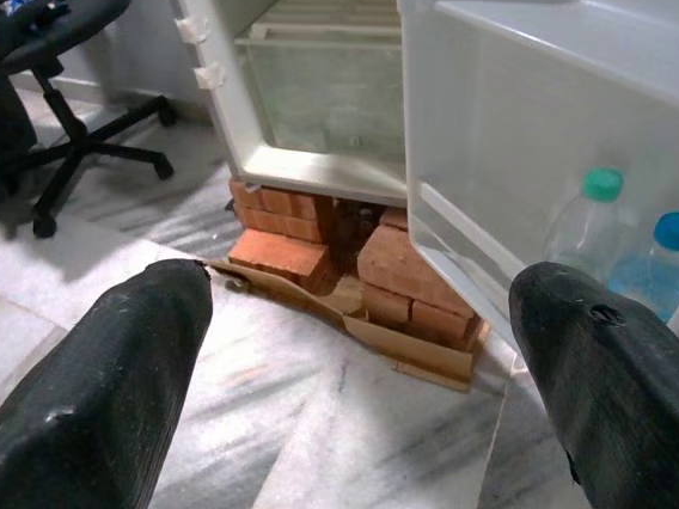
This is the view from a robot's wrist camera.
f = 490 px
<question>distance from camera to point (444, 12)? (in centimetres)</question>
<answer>Point (444, 12) sits about 45.1 centimetres away.</answer>
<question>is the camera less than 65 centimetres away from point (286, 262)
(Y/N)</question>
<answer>N.</answer>
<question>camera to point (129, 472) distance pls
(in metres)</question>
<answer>About 0.066 metres.</answer>
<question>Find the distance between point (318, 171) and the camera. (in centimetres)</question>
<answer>Close to 93.2 centimetres.</answer>
